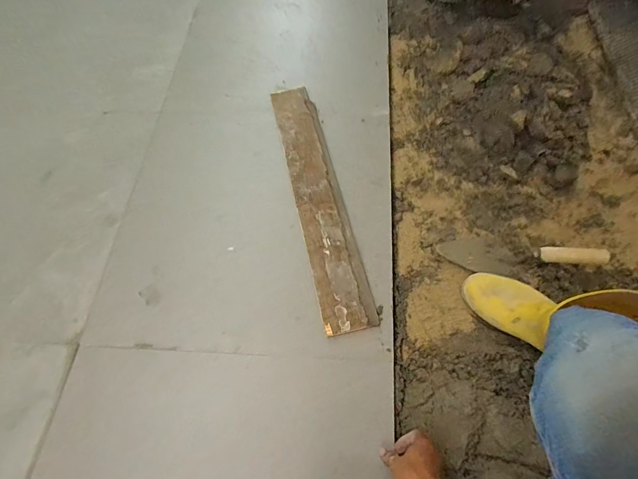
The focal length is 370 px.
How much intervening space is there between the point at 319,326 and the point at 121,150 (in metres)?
0.676

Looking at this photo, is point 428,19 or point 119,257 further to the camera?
point 428,19

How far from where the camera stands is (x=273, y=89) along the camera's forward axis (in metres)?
0.994

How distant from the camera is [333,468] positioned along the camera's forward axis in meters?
0.614

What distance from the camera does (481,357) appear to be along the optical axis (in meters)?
0.678

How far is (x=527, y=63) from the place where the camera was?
88.0 centimetres

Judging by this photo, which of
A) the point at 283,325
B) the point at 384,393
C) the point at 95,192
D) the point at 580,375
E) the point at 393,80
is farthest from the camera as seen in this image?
the point at 393,80

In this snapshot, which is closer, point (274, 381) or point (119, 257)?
point (274, 381)

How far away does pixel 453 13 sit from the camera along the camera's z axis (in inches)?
41.97

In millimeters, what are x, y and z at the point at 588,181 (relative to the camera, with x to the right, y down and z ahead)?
(626, -133, 834)

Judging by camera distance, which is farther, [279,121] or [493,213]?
[279,121]

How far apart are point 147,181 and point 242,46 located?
1.612 feet

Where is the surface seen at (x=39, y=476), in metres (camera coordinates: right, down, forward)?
(-0.462, 0.393, 0.629)

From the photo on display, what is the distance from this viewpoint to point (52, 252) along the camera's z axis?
83.1 centimetres

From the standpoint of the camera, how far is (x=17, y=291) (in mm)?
805

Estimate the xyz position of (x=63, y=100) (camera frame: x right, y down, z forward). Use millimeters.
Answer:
(-703, -382, 1047)

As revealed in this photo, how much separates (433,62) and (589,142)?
447mm

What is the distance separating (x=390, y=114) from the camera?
3.168 feet

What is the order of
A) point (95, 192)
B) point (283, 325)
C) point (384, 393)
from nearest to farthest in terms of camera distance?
point (384, 393) < point (283, 325) < point (95, 192)

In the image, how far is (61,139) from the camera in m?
0.967

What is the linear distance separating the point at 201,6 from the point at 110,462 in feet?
4.091

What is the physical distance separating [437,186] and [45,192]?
0.935 meters

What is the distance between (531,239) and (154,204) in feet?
2.833
